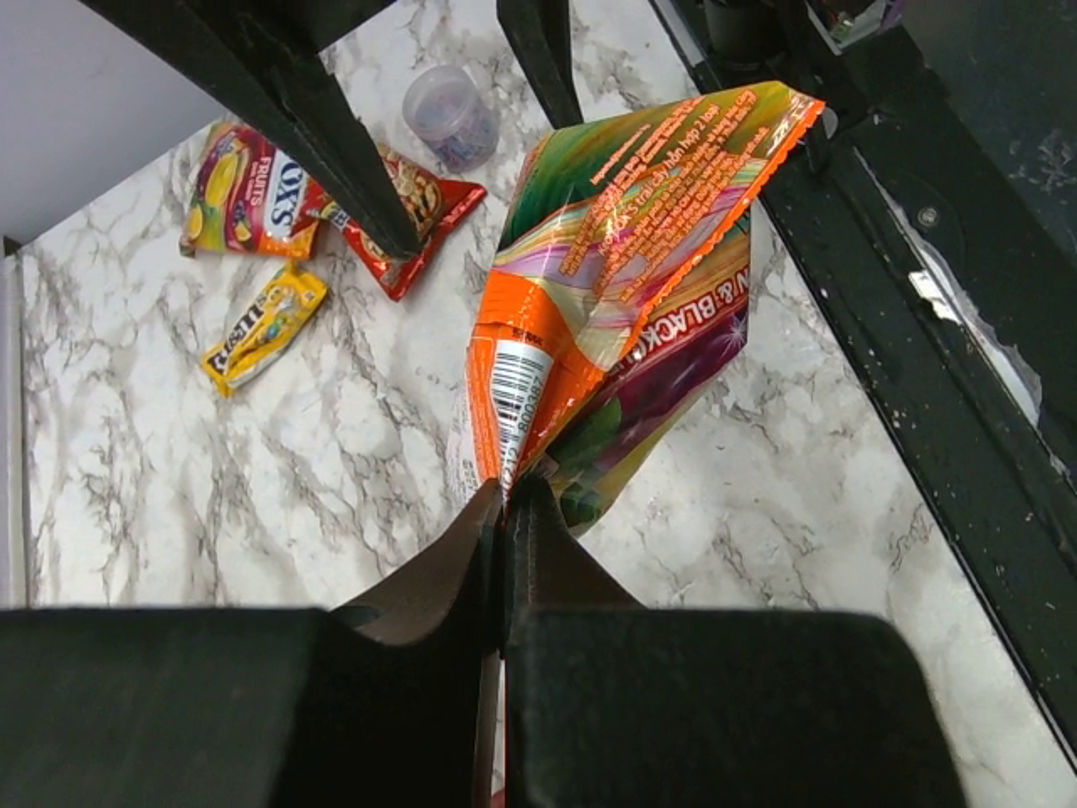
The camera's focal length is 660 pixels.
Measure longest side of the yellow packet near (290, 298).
12.2 centimetres
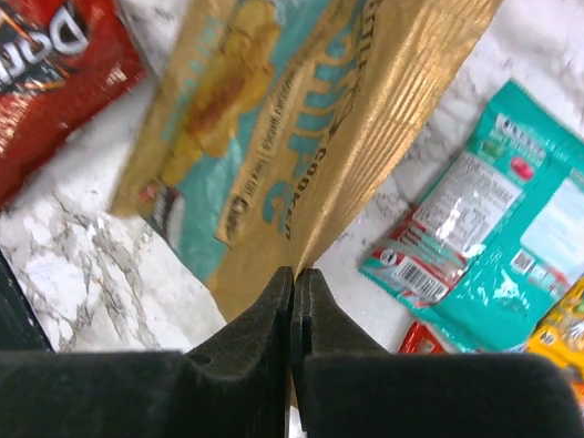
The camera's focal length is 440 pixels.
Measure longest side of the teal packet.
16.5 centimetres
